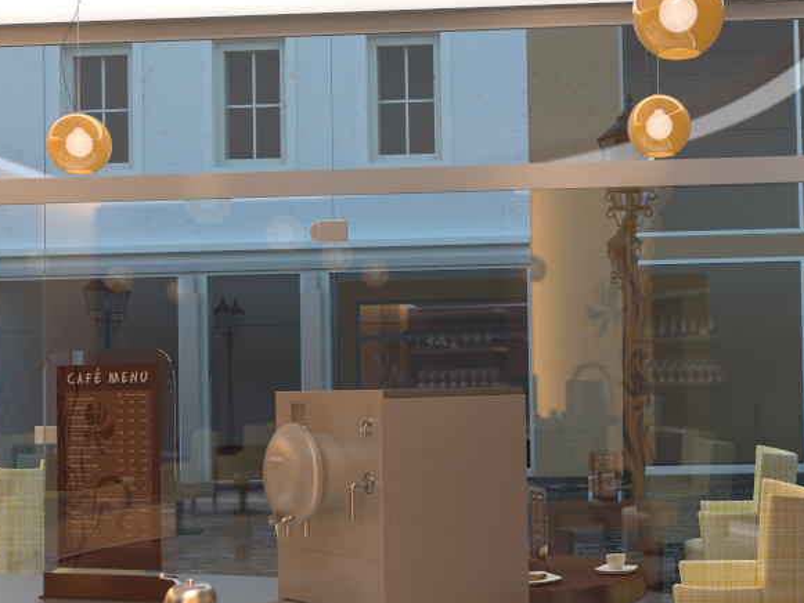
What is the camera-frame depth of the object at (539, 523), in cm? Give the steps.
Edges: (538, 486), (537, 570)
True span parallel to the image plane ≈ 34.2 cm
Apparent span = sqrt((538 - 537)^2 + (570 - 486)^2) = 84 px
Focal length ≈ 1230 px
Depth = focal length * true span / apparent span = 1230 * 34.2 / 84 = 500.8 cm
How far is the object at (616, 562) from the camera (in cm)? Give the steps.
Edges: (594, 567), (638, 567)
True span parallel to the image plane ≈ 17.3 cm
Apparent span = 638 - 594 = 44 px
Depth = focal length * true span / apparent span = 1230 * 17.3 / 44 = 483.6 cm
